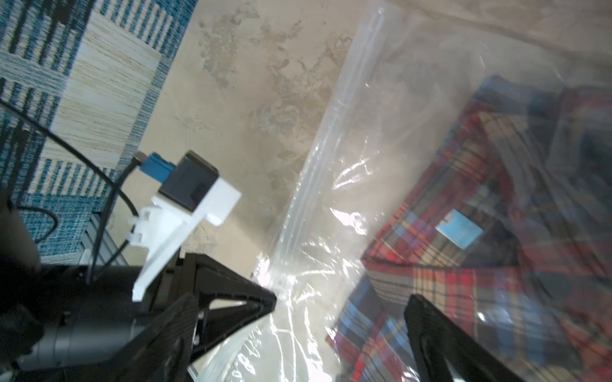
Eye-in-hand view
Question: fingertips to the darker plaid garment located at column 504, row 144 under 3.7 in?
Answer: no

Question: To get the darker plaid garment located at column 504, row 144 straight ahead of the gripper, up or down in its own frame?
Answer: up

